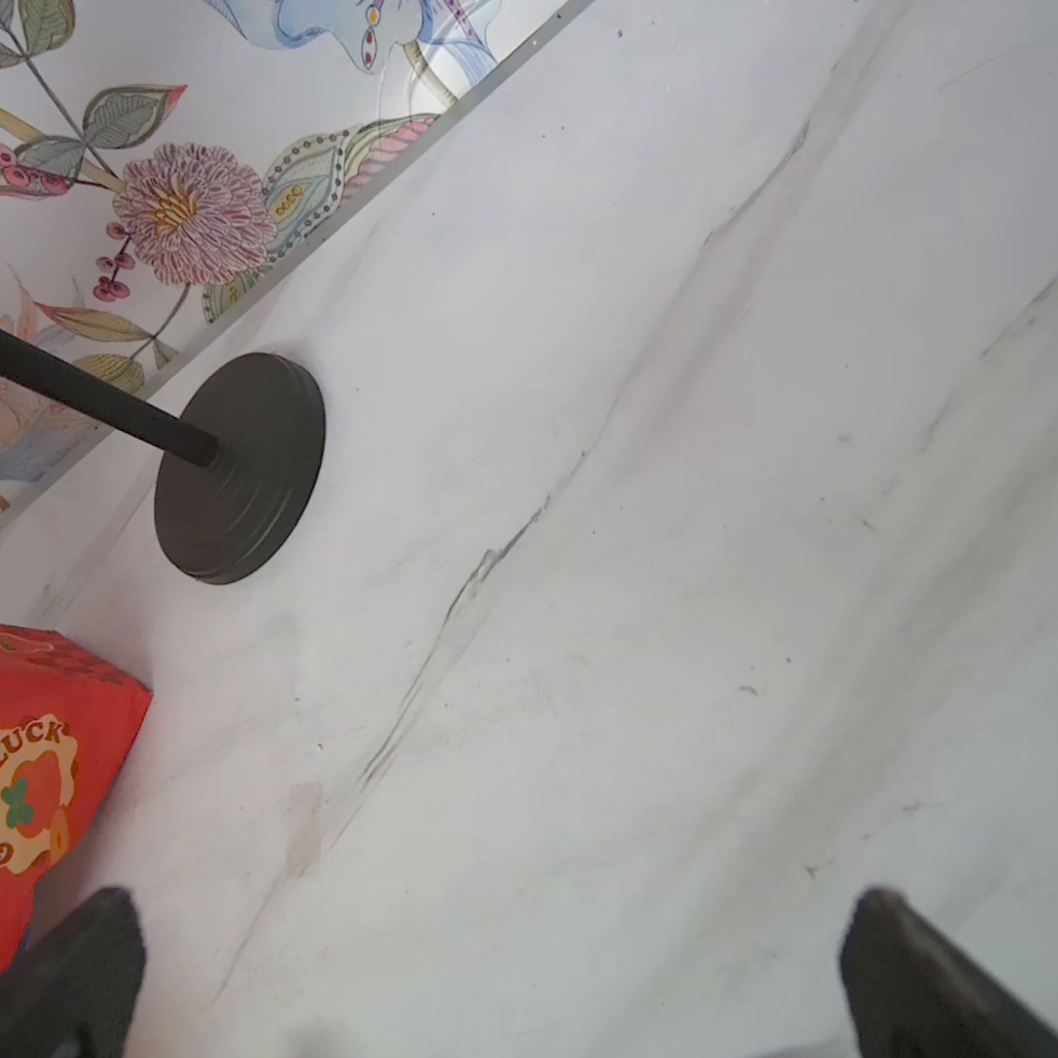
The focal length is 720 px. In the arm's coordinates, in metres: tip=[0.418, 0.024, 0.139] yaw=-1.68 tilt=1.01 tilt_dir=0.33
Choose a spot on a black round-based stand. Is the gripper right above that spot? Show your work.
Black round-based stand: pixel (227, 509)
Going straight down, the gripper lands at: (747, 888)
Error right in the image ~ -0.217 m
Error up in the image ~ 0.151 m
Image right, in the arm's axes = (cos(yaw), sin(yaw)) = (cos(-1.68), sin(-1.68)) = (-0.109, -0.994)
Image up, in the arm's axes = (-sin(yaw), cos(yaw)) = (0.994, -0.109)
Move = error right * image right + error up * image up = -0.217 * (-0.109, -0.994) + 0.151 * (0.994, -0.109) = (0.174, 0.199) m
Goal = tip + move = (0.418, 0.024) + (0.174, 0.199) = (0.592, 0.223) m
Distance to move = sqrt(0.174**2 + 0.199**2) = 0.264 m
Lined up (within 0.02 m)? 0.264 >= 0.02, so no
